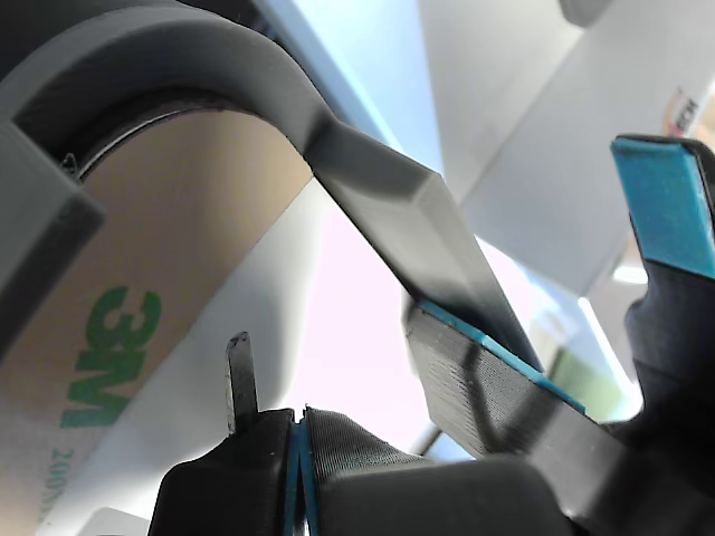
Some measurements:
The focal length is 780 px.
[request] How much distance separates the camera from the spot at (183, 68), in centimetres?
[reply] ~9.3 cm.
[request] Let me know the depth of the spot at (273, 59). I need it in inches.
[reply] ~4.0 in.
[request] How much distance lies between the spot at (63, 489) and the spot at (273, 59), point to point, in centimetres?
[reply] ~7.1 cm.
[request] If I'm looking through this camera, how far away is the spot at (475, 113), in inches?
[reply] ~12.0 in.
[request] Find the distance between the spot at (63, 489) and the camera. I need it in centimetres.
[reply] ~10.4 cm.
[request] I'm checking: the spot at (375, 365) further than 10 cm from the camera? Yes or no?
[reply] Yes.
